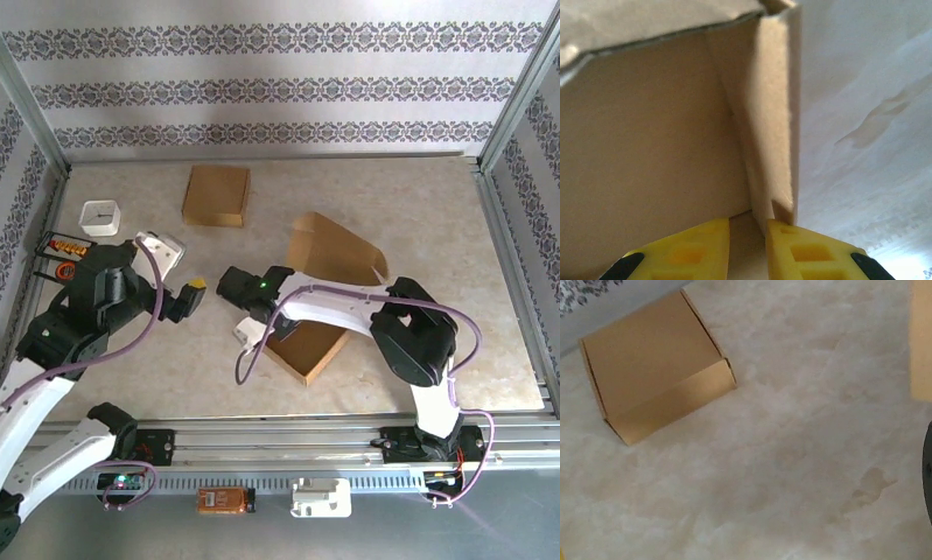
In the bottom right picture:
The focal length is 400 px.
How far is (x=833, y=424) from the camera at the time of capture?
43.5 cm

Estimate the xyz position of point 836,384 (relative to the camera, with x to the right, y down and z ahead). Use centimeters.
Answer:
(10.6, -4.2, 46.4)

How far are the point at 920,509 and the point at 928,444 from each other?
22.4 centimetres

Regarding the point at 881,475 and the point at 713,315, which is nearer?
the point at 881,475

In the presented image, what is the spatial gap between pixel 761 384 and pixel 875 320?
0.554ft

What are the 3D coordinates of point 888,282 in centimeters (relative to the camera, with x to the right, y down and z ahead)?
(19.4, -18.6, 53.6)

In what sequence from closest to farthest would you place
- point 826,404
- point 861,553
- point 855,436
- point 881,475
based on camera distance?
1. point 861,553
2. point 881,475
3. point 855,436
4. point 826,404

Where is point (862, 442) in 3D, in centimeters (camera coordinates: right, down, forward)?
(12.1, 2.4, 41.4)

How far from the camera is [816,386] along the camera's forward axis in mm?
467

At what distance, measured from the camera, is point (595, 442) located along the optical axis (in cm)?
49.5

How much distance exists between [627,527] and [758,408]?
192 millimetres

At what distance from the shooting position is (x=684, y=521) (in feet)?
1.349

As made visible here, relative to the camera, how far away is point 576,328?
61.4 cm

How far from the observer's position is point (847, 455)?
410mm

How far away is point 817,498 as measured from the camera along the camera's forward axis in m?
0.392

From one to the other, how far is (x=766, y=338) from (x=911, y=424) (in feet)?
0.713

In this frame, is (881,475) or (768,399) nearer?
(881,475)

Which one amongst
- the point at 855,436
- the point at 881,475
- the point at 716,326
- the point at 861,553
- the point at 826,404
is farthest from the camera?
the point at 716,326

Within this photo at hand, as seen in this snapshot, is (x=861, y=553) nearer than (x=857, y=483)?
Yes

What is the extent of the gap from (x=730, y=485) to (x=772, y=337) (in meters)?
0.211

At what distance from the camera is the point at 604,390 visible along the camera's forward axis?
46.7 centimetres

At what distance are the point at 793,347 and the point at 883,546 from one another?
0.864 ft

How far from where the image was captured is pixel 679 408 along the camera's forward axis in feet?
1.552
